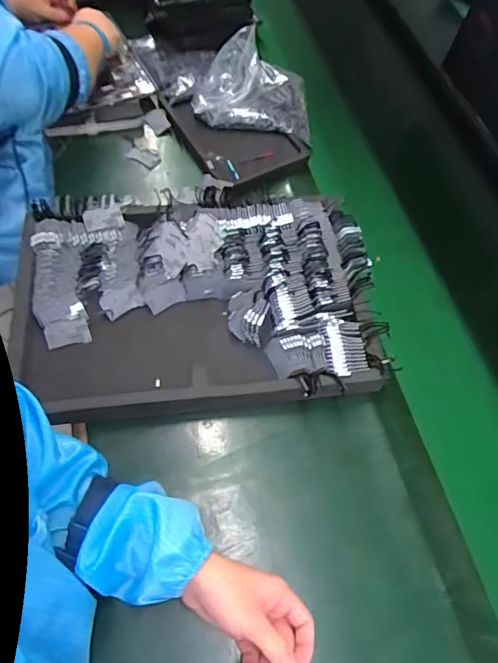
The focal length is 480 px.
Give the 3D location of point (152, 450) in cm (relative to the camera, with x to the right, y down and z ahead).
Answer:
(-10.8, 13.4, 53.8)

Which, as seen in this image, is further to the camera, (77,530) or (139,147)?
(139,147)

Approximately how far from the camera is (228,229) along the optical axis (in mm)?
633

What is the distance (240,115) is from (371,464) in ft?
1.879

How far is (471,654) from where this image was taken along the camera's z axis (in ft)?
1.492

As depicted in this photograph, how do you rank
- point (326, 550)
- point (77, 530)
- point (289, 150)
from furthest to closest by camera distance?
point (289, 150), point (326, 550), point (77, 530)

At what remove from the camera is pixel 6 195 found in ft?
2.758

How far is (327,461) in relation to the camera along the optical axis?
1.760 feet

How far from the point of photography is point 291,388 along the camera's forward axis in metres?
0.537

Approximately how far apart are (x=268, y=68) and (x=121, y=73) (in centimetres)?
25.0

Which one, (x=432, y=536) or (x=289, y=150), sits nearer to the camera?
(x=432, y=536)

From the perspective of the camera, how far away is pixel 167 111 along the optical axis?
788 mm

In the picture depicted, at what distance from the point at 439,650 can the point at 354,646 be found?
81 millimetres

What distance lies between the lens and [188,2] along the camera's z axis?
30.65 inches

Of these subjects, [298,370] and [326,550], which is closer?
[326,550]

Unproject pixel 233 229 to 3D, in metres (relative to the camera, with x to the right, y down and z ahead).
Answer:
(-0.020, -0.136, 0.636)

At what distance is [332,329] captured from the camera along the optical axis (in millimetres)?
567

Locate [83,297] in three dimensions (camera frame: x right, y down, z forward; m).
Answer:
(-0.205, -0.042, 0.592)

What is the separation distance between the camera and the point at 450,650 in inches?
17.97

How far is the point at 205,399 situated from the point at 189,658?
0.249 m

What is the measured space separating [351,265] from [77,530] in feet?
1.413

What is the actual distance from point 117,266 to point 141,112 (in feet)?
1.123

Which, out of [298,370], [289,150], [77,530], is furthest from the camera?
[289,150]
